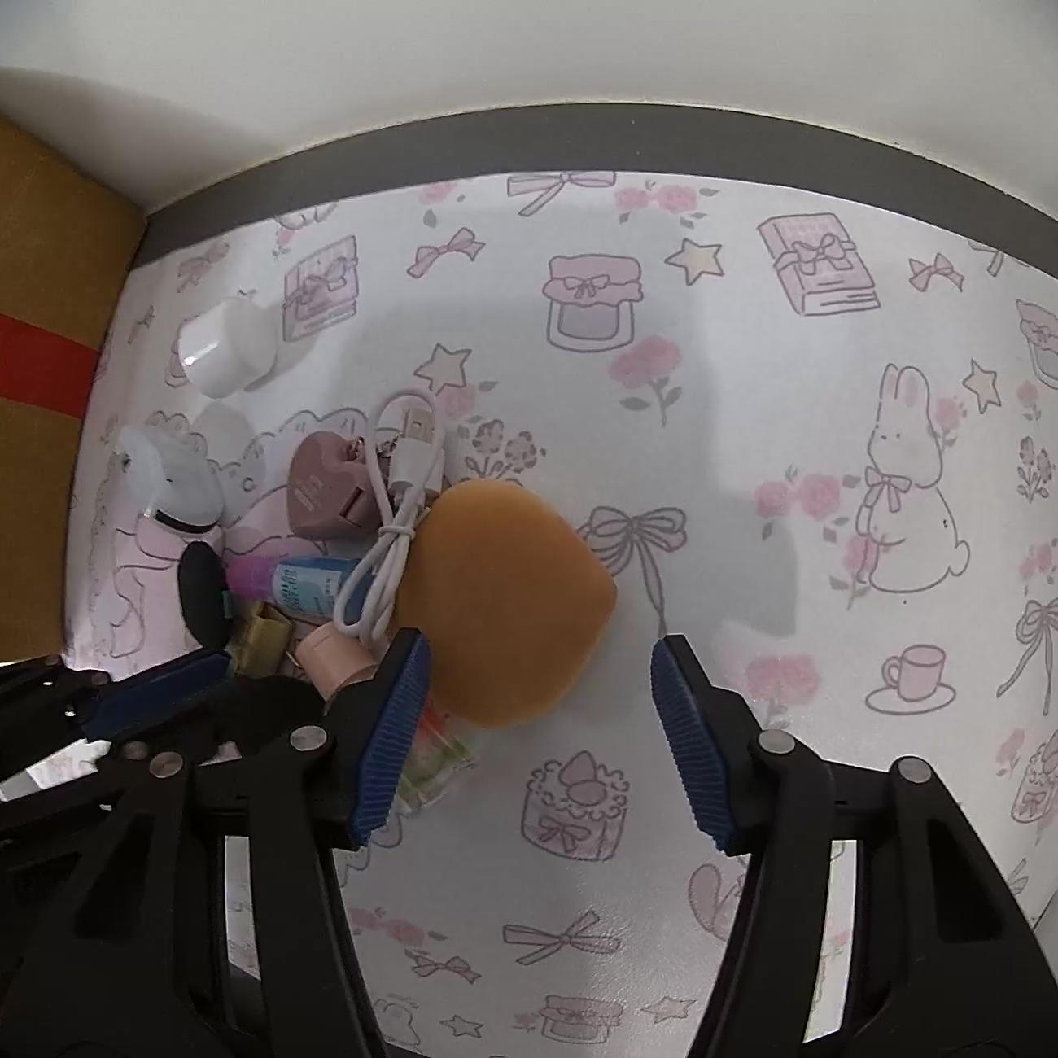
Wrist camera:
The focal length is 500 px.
- To grasp the tan makeup sponge, what opening width is needed?
(1) 56 millimetres (2) 192 millimetres (3) 103 millimetres
- 1
- Between the grey strip seen at (649, 137) and the tan makeup sponge seen at (509, 596), how far is it?
(1) 179 millimetres (2) 358 millimetres
- 1
